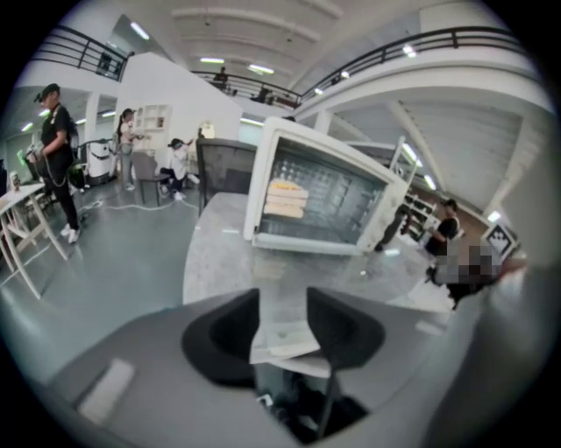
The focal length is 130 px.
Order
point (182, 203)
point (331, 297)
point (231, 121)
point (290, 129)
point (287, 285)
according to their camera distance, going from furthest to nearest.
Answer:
point (231, 121), point (182, 203), point (287, 285), point (290, 129), point (331, 297)

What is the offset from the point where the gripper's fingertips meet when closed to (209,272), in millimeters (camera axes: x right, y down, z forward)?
(-139, 34, 107)

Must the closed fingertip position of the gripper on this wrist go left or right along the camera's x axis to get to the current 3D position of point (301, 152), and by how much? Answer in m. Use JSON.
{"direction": "right", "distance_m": 0.039}

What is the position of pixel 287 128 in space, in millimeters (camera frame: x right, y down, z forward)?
(11, -166, 195)

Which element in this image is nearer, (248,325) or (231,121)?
(248,325)

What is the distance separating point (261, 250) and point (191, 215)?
179.3 cm

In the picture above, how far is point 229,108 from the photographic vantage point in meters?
2.408

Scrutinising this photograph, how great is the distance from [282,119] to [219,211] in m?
0.347

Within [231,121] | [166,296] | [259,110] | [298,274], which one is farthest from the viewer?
[259,110]

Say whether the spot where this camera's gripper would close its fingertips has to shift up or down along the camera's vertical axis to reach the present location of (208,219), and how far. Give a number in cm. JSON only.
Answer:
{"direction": "up", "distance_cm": 7.1}

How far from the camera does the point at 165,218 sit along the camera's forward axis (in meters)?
1.390

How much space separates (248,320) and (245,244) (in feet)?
0.809

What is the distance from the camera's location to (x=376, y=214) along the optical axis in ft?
1.089

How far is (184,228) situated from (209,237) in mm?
1445

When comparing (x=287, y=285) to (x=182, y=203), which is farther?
(x=182, y=203)

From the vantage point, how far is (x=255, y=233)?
0.973 feet

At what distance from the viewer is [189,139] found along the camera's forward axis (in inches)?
94.87

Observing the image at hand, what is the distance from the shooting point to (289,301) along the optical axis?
21.1 cm

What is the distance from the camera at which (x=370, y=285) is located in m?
0.283

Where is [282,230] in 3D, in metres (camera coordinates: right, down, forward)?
(0.003, 0.014, 0.336)

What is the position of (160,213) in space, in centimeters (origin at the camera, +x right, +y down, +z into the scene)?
(-165.2, -15.3, 143.6)

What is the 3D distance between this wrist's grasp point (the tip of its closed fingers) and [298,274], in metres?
0.173

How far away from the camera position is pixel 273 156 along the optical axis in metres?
0.226

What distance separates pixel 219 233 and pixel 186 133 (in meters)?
3.578

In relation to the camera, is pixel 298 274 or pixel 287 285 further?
pixel 298 274

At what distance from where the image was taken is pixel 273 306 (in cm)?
19.6

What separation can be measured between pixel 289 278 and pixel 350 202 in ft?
1.155
